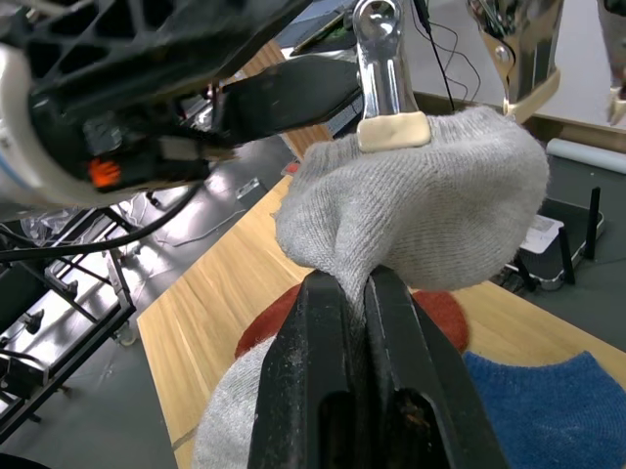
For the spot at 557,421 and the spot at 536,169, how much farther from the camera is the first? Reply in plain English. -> Compared with the spot at 536,169, the spot at 557,421 is farther from the lens by 11.4 centimeters.
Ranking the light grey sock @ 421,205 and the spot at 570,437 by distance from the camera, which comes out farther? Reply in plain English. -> Out of the light grey sock @ 421,205 and the spot at 570,437, the one further from the camera is the spot at 570,437.
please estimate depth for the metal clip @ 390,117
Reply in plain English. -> Seen from the camera, the metal clip @ 390,117 lies at a depth of 10.6 centimeters.
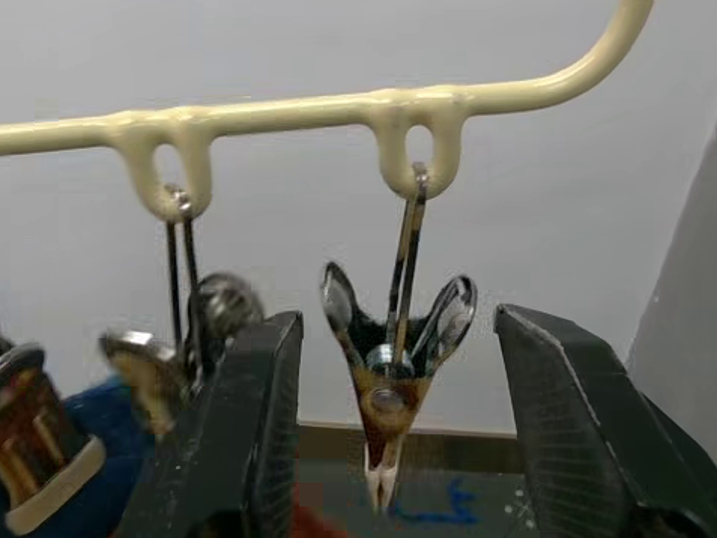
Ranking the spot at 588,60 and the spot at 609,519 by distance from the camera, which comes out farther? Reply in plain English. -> Out of the spot at 588,60 and the spot at 609,519, the one further from the camera is the spot at 588,60.
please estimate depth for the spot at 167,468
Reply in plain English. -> Seen from the camera, the spot at 167,468 lies at a depth of 6.5 centimeters.
